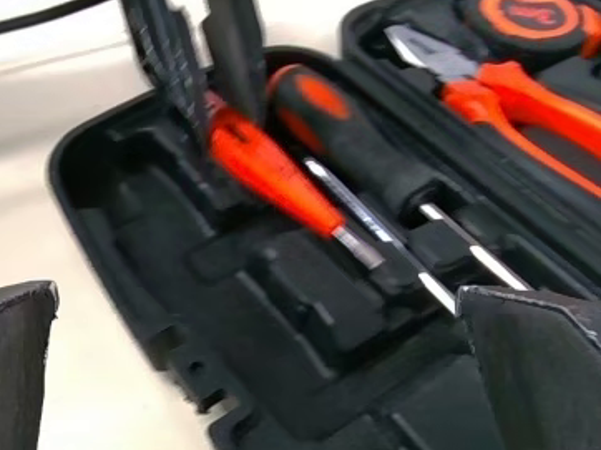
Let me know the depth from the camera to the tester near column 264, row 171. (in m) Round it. Depth: 0.25 meters.
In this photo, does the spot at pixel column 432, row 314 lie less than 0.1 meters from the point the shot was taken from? no
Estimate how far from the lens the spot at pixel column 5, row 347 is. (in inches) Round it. Approximately 3 inches.
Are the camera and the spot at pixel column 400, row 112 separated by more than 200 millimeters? yes
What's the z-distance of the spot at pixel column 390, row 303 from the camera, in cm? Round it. 23 centimeters, roughly.
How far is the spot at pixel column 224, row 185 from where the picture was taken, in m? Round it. Approximately 0.26 meters.
